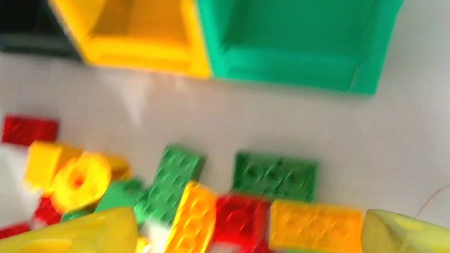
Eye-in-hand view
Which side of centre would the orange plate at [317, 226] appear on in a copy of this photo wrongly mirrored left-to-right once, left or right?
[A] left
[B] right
A
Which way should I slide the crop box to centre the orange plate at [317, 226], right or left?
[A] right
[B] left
A
